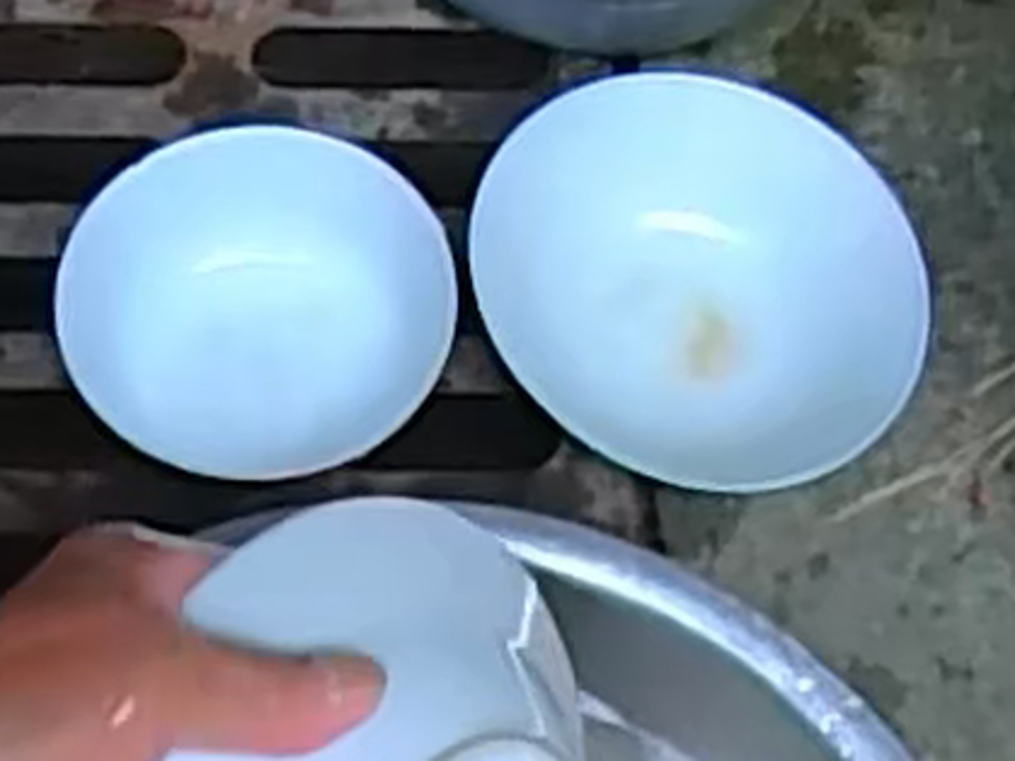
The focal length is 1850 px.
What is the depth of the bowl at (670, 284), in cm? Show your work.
Edges: (468, 284), (929, 284)
Physical size ≈ 15.5 cm
Size in the image = 929 − 468 = 461 px
Depth = focal length × physical size ÷ size in the image = 1850 × 15.5 ÷ 461 = 62.2 cm
